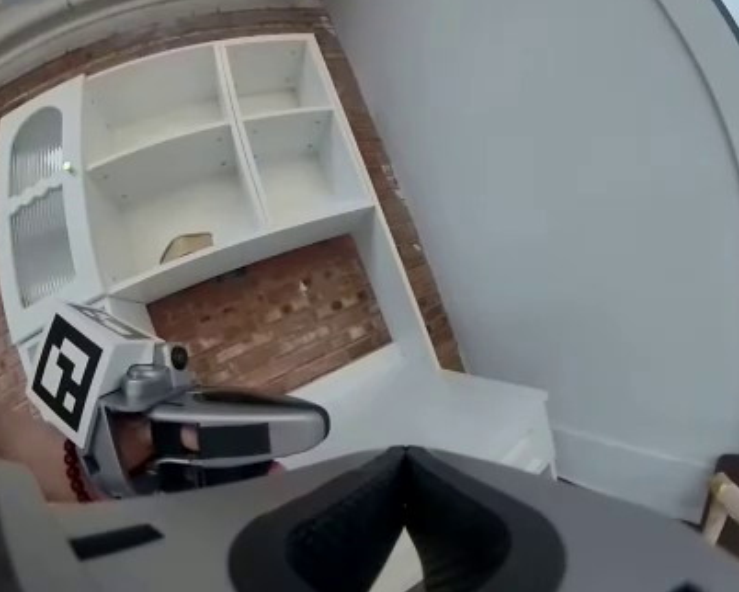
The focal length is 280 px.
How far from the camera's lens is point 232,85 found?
2.115ft

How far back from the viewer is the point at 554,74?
46.7 centimetres

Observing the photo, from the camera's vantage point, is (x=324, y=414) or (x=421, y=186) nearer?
(x=324, y=414)

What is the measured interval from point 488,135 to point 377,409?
83.9 centimetres

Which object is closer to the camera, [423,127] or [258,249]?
[258,249]

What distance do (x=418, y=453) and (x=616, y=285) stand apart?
2.343ft

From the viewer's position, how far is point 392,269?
2.638 feet

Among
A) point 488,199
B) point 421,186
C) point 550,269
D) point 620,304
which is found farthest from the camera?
point 421,186

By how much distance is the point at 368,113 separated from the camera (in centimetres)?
116.3

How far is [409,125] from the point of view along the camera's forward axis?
0.993 m

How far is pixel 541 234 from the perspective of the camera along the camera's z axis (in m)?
0.669

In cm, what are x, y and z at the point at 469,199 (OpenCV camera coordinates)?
(32.9, -32.8, 86.3)

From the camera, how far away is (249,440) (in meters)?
0.143

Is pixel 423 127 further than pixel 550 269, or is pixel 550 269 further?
pixel 423 127

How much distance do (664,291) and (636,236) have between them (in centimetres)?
13.9

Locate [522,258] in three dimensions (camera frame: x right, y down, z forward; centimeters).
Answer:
(45.8, -11.9, 75.3)

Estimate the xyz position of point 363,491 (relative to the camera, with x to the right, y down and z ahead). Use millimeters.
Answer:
(-3, 59, 73)

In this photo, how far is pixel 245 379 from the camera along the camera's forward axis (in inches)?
34.89

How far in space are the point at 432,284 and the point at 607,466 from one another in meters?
0.976

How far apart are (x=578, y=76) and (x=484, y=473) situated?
30.58 inches

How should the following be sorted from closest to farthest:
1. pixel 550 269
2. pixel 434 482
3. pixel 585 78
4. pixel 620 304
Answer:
pixel 434 482 → pixel 585 78 → pixel 620 304 → pixel 550 269

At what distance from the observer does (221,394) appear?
183mm

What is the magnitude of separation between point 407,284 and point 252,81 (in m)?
0.912
